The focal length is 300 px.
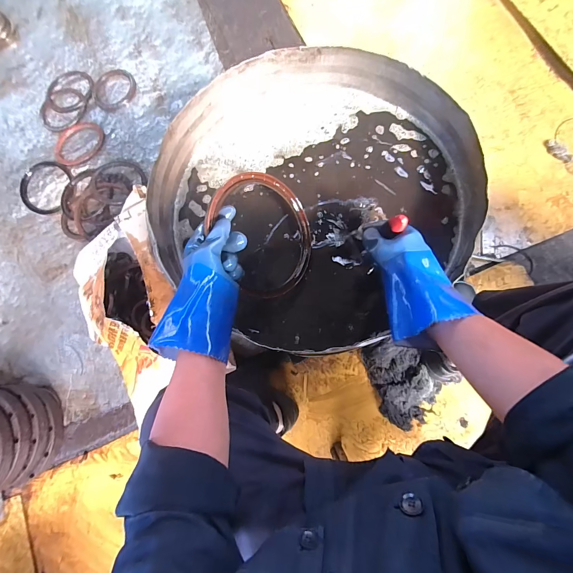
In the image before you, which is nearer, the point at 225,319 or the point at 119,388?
the point at 225,319

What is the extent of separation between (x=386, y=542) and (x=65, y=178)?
117.9cm

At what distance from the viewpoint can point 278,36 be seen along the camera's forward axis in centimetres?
98.8

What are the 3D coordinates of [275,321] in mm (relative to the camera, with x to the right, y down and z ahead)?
(-21, 65, 555)

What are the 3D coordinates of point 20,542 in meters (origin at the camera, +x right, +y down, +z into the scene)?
(-0.705, 0.677, 0.796)

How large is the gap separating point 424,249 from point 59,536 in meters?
1.136

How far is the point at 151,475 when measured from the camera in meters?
0.289

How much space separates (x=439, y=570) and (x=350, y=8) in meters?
1.411

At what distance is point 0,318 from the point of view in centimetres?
89.0

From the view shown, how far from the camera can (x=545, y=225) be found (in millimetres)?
844

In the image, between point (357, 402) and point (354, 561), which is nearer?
point (354, 561)

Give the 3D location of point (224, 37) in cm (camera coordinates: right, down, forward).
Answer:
(-20.4, -82.0, 99.0)

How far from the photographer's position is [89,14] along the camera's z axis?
102.6 centimetres

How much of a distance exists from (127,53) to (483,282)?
133.1 cm

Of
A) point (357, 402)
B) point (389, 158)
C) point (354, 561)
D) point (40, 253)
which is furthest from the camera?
point (40, 253)

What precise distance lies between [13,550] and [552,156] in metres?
1.850

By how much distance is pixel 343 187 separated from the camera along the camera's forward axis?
1.948 ft

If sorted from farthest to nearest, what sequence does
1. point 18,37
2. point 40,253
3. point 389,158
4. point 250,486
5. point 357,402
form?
point 18,37 → point 40,253 → point 357,402 → point 389,158 → point 250,486

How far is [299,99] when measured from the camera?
2.057 feet

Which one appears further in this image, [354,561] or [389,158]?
[389,158]

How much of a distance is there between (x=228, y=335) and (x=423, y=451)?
0.342 metres

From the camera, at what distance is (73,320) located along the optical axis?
874 mm

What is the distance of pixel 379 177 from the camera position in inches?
23.26
